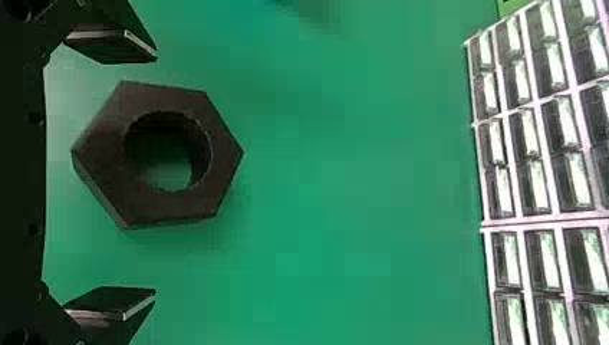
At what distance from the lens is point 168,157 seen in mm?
227

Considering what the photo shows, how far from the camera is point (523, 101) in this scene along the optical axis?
1.448 ft

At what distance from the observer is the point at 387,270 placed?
0.332 meters

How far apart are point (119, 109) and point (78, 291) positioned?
0.112 meters

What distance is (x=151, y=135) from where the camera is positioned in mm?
223

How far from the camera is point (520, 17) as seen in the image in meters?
0.468

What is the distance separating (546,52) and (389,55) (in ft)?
0.739

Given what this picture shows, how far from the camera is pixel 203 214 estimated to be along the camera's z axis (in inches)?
7.45

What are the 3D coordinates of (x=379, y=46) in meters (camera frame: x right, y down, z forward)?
(0.097, -0.169, 0.406)

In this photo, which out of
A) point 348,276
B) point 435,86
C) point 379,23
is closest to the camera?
point 348,276

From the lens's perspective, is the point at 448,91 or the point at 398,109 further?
the point at 448,91

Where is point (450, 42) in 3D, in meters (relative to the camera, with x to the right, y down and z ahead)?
(0.242, -0.223, 0.516)

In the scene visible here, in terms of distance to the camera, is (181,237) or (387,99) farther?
(387,99)

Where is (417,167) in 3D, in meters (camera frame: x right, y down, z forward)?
(0.143, -0.010, 0.398)

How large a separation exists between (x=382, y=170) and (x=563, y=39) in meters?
0.317

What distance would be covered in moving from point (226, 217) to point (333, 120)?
0.519 ft

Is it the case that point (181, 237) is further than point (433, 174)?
No

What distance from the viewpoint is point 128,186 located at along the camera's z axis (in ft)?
0.555

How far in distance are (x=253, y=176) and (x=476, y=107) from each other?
410mm

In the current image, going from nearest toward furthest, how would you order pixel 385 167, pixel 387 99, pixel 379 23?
1. pixel 385 167
2. pixel 387 99
3. pixel 379 23

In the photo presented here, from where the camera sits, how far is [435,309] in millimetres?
363

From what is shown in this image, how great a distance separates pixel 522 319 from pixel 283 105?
0.391 meters

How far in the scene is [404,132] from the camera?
0.397m
